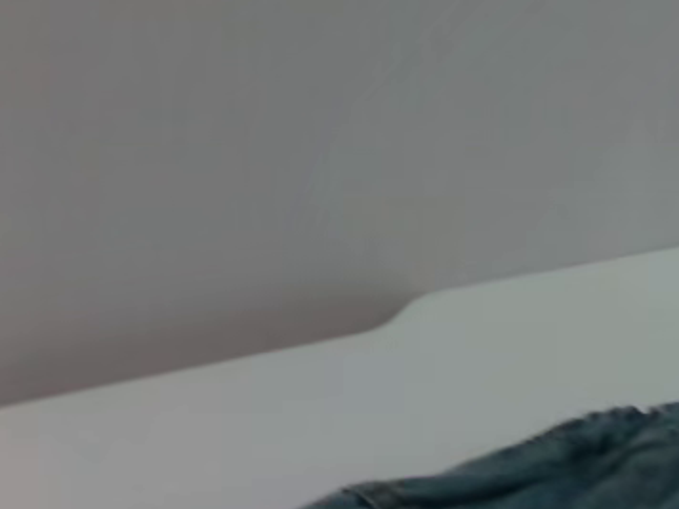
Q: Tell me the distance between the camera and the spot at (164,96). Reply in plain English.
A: Roughly 40.5 centimeters from the viewpoint.
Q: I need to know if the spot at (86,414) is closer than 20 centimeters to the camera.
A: nope
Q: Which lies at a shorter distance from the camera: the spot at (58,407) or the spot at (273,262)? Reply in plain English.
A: That would be the spot at (58,407).
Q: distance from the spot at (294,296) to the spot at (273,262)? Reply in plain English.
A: About 2.0 centimeters.
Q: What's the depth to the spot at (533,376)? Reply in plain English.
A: Its depth is about 42.9 centimeters.
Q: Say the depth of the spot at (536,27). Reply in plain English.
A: The depth is 49.1 centimeters.
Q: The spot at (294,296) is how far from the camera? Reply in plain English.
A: That's 46.8 centimeters.
